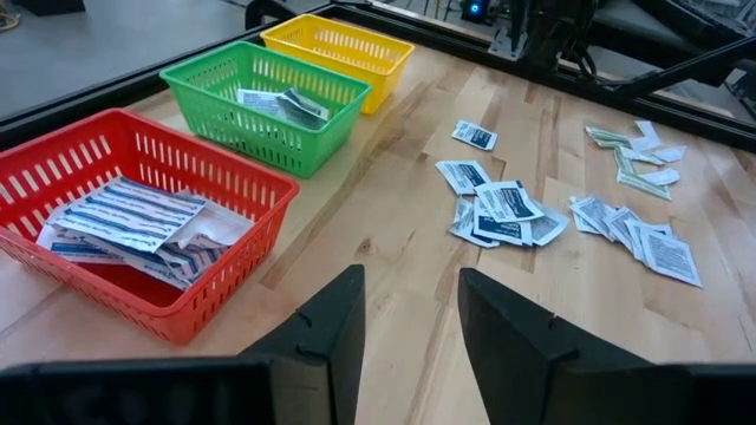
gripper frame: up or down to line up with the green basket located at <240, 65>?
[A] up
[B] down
[A] up
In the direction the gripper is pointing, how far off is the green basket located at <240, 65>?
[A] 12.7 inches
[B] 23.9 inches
[A] 12.7 inches
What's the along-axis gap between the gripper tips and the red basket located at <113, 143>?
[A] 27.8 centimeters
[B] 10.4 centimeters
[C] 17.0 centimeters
[C] 17.0 centimeters
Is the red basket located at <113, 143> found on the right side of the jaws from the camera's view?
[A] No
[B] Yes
[A] No
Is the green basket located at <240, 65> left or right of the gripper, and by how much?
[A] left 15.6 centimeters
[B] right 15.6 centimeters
[A] left 15.6 centimeters
